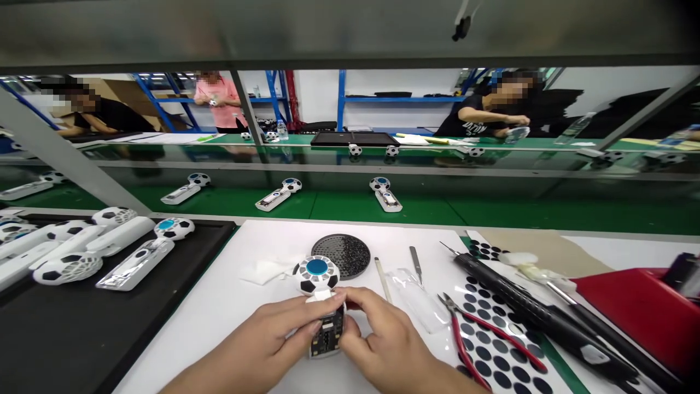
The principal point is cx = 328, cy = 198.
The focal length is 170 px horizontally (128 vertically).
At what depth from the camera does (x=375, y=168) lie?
72.8 cm

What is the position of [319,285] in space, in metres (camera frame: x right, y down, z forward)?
(-0.011, 0.141, 0.210)

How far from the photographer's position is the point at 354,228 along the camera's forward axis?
399mm

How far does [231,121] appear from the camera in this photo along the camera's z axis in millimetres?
1872

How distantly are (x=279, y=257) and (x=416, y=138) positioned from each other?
119.1 cm

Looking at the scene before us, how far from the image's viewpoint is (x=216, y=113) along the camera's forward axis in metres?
1.735

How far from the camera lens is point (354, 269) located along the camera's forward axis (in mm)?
313

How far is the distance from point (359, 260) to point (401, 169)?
590 mm

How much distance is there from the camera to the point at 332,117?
2682mm

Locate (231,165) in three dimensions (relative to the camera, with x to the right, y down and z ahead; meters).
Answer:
(-0.499, -0.224, 0.879)

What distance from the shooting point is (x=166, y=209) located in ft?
1.719

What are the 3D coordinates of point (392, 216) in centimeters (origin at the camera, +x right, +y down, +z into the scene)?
(18.0, 6.5, 47.8)

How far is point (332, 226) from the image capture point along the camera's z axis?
404 millimetres

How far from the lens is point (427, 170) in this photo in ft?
2.363
